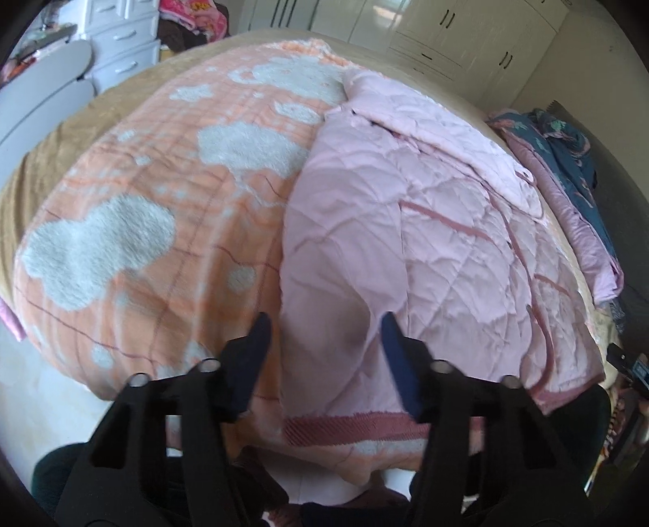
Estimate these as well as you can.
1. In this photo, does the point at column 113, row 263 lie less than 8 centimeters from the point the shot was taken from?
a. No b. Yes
a
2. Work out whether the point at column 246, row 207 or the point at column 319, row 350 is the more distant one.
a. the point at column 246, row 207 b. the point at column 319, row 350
a
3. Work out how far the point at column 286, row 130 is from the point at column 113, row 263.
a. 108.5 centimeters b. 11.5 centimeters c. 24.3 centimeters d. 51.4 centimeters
c
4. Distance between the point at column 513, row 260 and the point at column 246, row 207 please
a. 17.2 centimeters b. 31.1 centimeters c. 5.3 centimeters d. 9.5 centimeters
b
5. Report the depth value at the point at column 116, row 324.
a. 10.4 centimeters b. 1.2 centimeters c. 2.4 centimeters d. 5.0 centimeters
a
